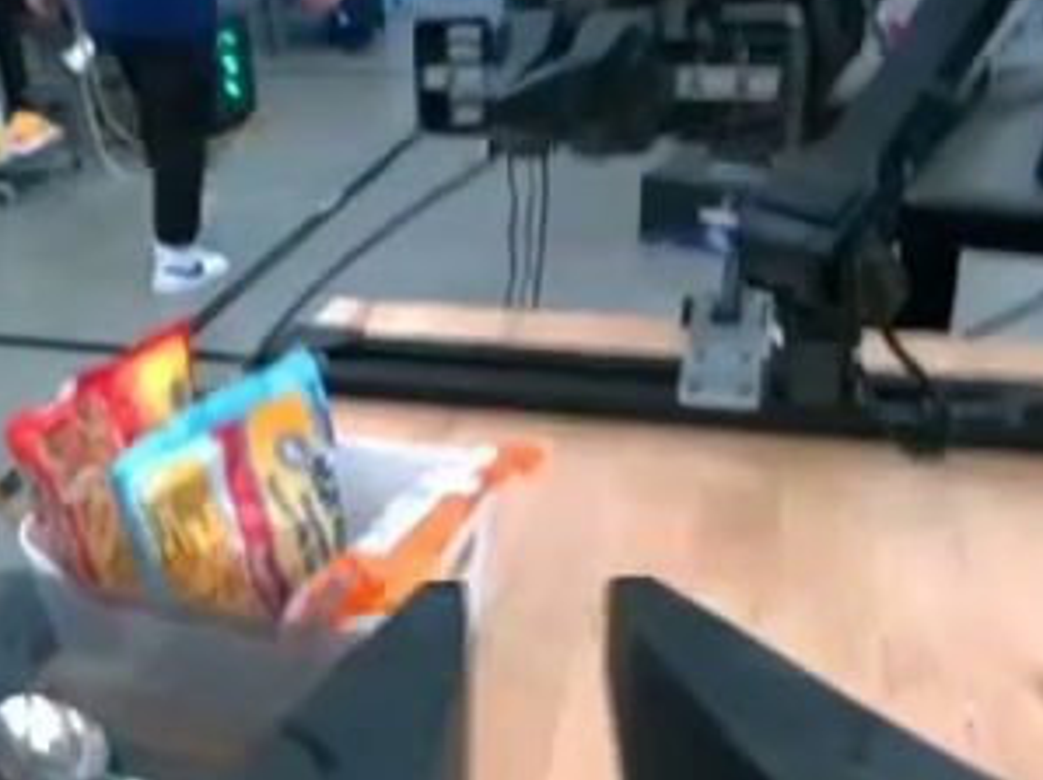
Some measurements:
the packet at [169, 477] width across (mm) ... 43
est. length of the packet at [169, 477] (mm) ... 77
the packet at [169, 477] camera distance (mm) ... 475
